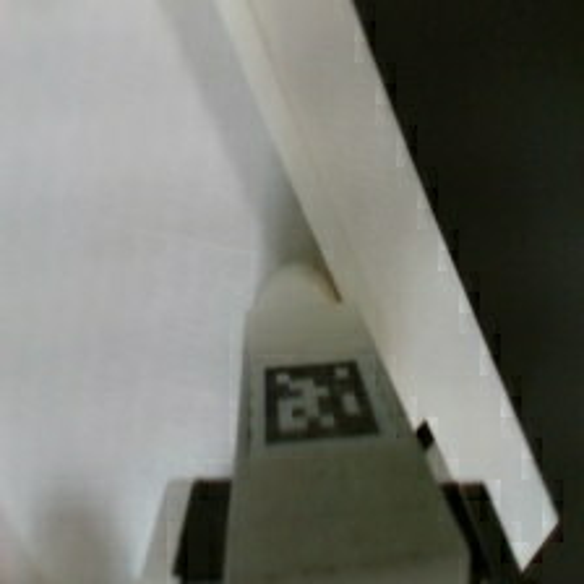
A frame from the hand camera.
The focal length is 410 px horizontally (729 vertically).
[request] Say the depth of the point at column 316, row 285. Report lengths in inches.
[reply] ~5.1 in
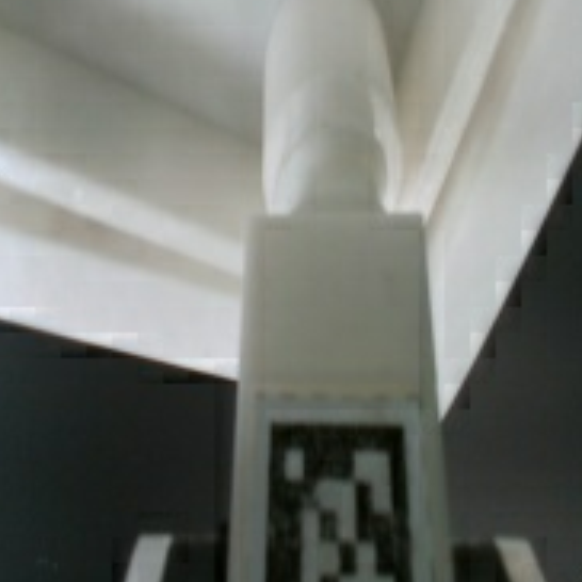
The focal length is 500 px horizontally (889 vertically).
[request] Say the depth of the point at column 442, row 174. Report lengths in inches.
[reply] ~4.7 in
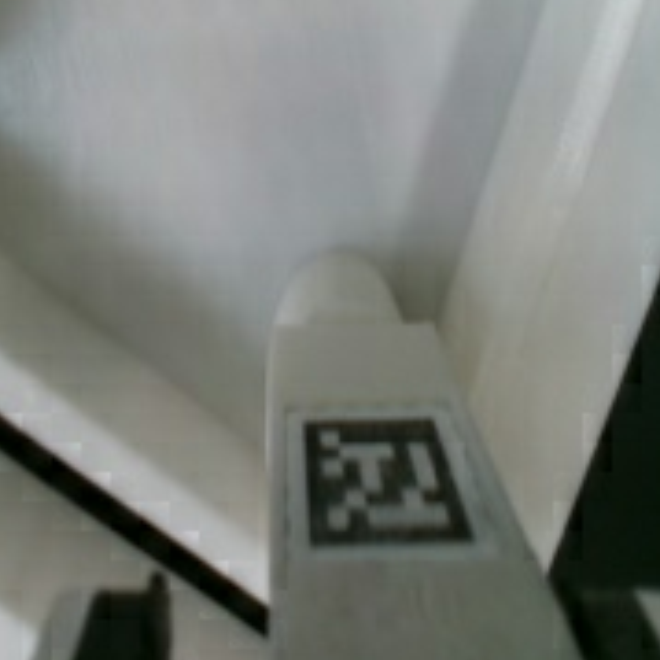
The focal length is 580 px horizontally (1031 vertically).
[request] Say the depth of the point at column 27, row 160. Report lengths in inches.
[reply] ~4.9 in
